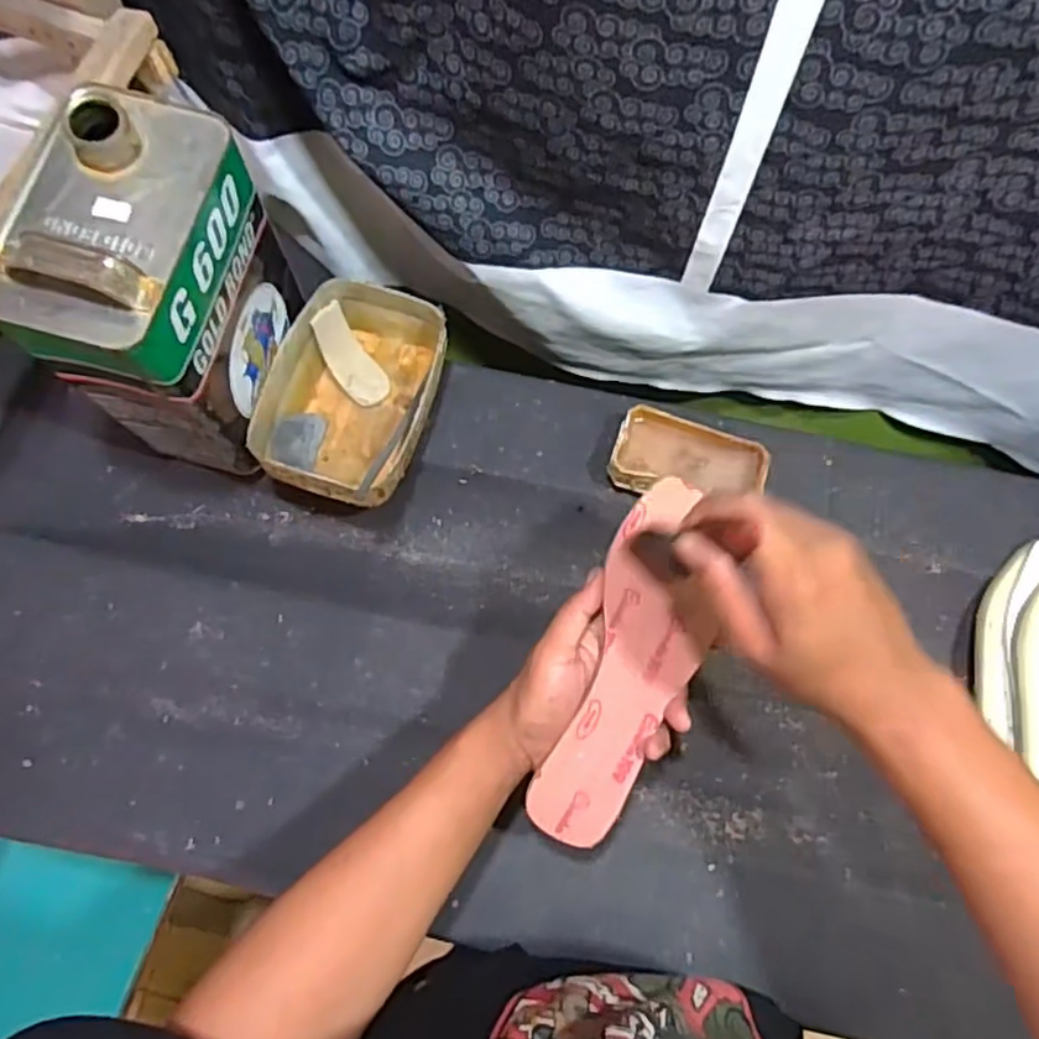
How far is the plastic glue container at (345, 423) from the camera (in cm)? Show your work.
Endpoints: (385, 287), (316, 495)
Actual size ≈ 18.6 cm
Size in the image = √((385 − 316)² + (495 − 287)²) = 219 px
Focal length ≈ 750 px
Depth = focal length × actual size ÷ size in the image = 750 × 18.6 ÷ 219 = 63.7 cm
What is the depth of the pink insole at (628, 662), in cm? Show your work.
Endpoints: (695, 488), (574, 848)
Actual size ≈ 25.0 cm
Size in the image = √((695 − 574)² + (848 − 488)²) = 380 px
Depth = focal length × actual size ÷ size in the image = 750 × 25.0 ÷ 380 = 49.3 cm
